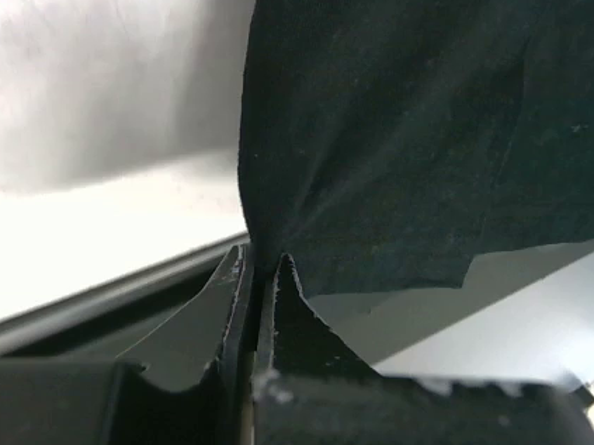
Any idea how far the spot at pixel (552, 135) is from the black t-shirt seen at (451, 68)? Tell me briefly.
My estimate is 79 mm.
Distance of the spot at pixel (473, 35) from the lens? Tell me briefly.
That's 177 mm.
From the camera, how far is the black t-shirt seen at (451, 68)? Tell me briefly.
About 182 mm from the camera.
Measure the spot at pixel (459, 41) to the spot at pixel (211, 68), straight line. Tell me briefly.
Straight line: 81 mm.
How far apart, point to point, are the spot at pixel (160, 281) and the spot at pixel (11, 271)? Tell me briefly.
About 52 mm.
